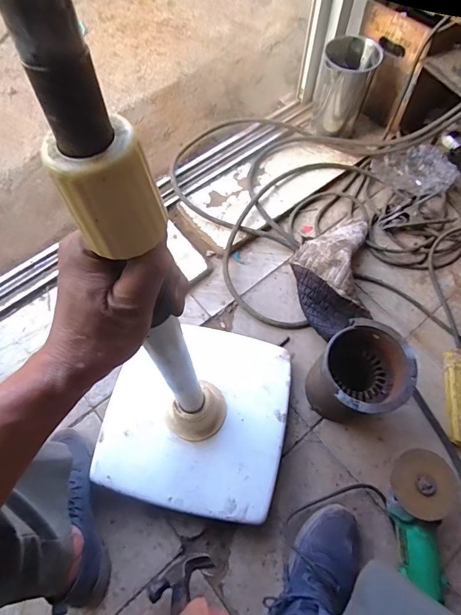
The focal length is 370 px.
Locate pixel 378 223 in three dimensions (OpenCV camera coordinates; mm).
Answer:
(357, -203, 890)

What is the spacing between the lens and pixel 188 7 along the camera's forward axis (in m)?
1.144

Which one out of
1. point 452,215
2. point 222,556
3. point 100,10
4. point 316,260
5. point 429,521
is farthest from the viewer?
point 100,10

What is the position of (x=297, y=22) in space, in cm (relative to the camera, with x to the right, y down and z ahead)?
(20.5, -87.2, 112.6)

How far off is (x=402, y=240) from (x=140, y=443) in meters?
0.738

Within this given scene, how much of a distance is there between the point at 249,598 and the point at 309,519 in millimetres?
156

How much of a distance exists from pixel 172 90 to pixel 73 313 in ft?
3.230

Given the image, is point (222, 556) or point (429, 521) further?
point (222, 556)

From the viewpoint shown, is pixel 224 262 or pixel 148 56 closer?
pixel 224 262

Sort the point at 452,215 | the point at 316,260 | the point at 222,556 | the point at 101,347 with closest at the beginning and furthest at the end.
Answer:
the point at 101,347
the point at 222,556
the point at 316,260
the point at 452,215

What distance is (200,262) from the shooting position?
2.834ft

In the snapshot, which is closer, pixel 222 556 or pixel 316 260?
pixel 222 556

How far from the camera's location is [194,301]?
829mm

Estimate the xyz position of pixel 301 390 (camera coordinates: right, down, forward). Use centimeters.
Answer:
(14.4, 16.9, 74.3)

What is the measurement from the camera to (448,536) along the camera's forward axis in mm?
631

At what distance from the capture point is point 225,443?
2.116 feet

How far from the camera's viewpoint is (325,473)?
67.9cm

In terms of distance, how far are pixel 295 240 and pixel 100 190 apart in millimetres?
758

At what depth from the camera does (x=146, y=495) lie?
0.617m

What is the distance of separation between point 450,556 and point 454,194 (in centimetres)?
78.0

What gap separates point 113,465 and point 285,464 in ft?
1.023

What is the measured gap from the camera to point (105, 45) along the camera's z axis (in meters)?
1.084

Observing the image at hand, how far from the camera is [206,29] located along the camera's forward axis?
3.617 ft
